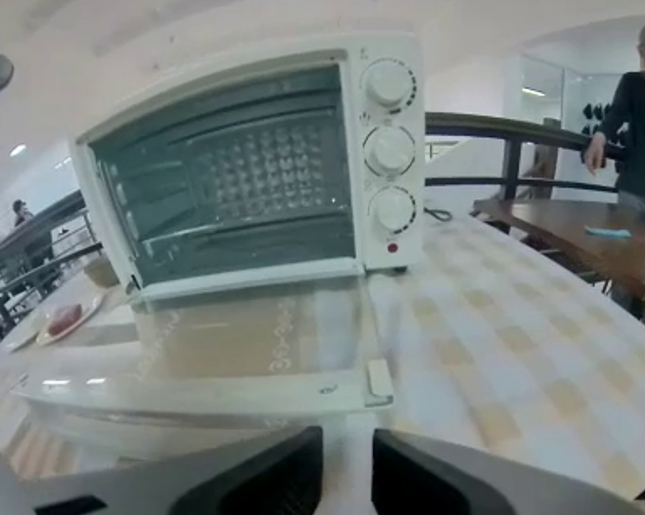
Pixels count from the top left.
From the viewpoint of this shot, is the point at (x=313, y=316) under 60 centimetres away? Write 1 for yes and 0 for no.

1

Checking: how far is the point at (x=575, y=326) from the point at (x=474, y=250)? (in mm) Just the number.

207

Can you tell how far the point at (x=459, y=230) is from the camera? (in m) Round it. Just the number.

0.46

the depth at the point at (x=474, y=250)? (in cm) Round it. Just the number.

37

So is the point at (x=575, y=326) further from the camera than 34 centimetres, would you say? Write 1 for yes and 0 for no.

0

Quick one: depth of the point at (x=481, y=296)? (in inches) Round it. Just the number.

10

